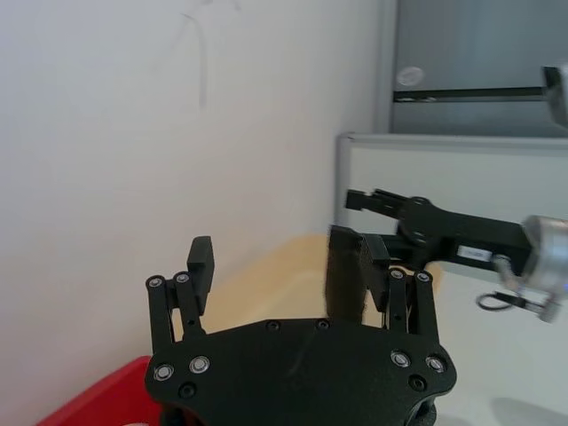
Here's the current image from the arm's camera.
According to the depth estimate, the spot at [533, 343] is 0.512 metres from the camera.
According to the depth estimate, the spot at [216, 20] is 0.452 metres from the camera.
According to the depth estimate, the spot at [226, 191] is 0.555 metres from the camera.
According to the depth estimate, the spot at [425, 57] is 1.078 metres from the camera.
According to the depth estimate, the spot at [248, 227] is 0.626 metres from the camera.
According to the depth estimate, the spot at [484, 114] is 1.035 metres from the camera.
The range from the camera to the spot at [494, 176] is 0.688 metres.
